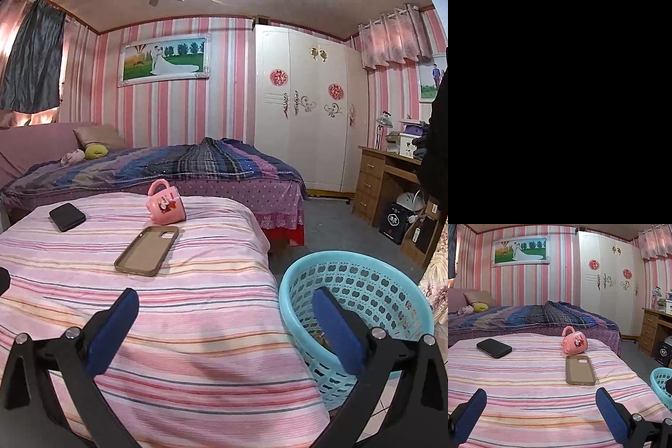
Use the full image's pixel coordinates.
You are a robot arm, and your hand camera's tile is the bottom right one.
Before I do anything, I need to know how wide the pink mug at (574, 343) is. about 3.4in
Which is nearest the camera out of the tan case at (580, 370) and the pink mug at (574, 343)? the tan case
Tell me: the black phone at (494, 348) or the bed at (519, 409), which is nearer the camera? the bed
